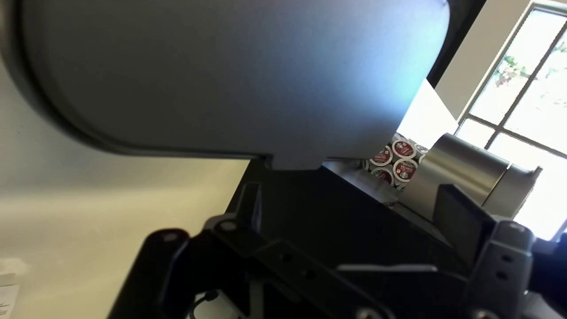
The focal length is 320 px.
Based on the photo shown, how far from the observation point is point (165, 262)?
95mm

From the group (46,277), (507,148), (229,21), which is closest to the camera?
(229,21)

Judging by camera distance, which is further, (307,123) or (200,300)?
(200,300)

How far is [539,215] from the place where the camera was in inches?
115.21

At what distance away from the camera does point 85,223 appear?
1.141 feet

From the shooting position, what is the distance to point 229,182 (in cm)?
49.5

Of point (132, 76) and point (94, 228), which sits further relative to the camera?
point (94, 228)

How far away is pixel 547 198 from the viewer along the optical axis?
114.21 inches

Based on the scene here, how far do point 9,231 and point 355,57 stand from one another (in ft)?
1.10

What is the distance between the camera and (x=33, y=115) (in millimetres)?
264

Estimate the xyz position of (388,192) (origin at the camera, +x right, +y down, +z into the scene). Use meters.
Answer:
(0.157, 0.048, 0.497)

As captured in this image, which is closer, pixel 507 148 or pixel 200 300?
pixel 200 300

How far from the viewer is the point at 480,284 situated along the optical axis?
8.0cm

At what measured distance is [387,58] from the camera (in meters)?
0.18

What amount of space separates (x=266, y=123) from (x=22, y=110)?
0.761 ft

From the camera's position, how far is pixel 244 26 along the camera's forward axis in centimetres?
10.6

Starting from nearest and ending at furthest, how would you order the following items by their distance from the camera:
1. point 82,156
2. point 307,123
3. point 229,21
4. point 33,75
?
point 33,75, point 229,21, point 307,123, point 82,156

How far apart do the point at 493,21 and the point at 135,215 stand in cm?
394.4

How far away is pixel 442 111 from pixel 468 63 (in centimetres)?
273.1

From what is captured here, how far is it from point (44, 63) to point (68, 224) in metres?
0.32

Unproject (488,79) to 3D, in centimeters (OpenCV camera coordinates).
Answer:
(206.8, -82.8, 332.9)

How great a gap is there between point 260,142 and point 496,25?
3.99 metres

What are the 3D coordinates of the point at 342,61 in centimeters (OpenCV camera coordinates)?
(2.7, -4.7, 15.5)
